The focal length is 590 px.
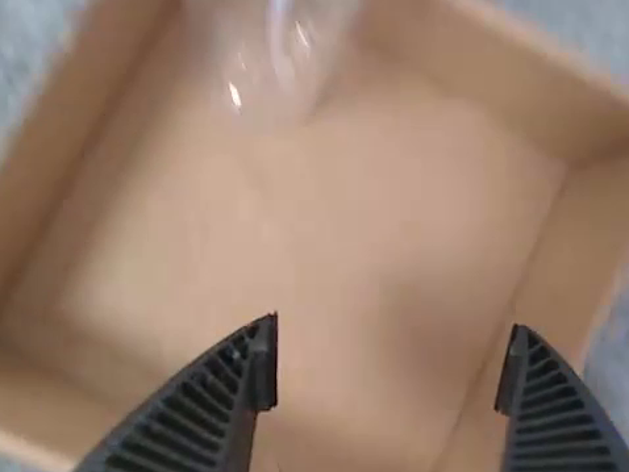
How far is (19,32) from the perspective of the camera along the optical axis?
0.207m

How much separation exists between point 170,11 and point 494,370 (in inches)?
6.81

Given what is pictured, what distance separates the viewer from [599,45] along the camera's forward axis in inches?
8.94

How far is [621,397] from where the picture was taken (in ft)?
0.706

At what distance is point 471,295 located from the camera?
0.220 meters

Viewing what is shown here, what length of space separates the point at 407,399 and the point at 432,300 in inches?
1.46

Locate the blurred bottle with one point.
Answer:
(261, 19)

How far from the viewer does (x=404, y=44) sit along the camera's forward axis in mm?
211

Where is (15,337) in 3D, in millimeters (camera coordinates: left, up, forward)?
(99, -34, 203)

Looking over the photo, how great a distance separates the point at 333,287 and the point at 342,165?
0.147 feet

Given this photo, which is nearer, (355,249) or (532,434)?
(532,434)

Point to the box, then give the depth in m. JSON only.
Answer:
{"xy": [350, 257], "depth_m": 0.216}

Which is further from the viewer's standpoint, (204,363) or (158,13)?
(158,13)

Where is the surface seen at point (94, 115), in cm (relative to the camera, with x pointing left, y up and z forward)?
(7.2, 4.0, 20.1)

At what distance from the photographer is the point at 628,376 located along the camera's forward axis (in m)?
0.215

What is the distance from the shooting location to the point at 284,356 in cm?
21.2

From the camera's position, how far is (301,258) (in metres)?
0.214

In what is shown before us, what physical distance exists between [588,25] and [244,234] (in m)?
0.156
